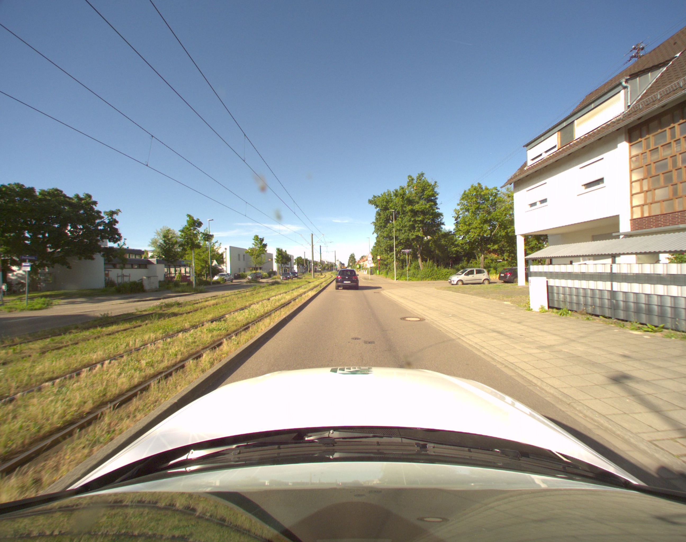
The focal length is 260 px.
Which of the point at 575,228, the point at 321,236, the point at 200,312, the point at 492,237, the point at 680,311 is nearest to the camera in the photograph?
the point at 680,311

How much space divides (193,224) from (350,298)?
18.1 metres

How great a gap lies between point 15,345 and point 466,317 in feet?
37.8

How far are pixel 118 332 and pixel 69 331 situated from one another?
1.93 m

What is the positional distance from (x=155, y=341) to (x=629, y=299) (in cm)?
1047

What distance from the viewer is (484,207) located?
29.7m

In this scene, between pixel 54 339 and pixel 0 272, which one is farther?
pixel 0 272

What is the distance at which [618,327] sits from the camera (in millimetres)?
5375

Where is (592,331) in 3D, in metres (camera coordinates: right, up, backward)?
(5.03, -1.26, -5.27)

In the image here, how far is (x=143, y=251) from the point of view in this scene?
57.0 m

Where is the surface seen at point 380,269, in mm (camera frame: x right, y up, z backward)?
(6559, -21, -51778)

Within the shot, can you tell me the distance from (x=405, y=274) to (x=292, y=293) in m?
19.1

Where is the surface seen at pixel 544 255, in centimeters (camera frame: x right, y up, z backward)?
(590, 41, -769)

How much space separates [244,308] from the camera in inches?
409

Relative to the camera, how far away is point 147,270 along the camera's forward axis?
37.3 meters

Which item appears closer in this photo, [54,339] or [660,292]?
[660,292]

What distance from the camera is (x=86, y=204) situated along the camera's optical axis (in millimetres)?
22243

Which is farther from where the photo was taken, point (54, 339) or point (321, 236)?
point (321, 236)

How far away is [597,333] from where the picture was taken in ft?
16.9

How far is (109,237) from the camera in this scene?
25672 mm

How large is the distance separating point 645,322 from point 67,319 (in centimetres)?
1756

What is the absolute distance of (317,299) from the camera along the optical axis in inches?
541

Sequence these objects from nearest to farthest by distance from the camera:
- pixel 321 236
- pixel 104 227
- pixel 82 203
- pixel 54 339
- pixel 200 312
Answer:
pixel 54 339, pixel 200 312, pixel 82 203, pixel 104 227, pixel 321 236
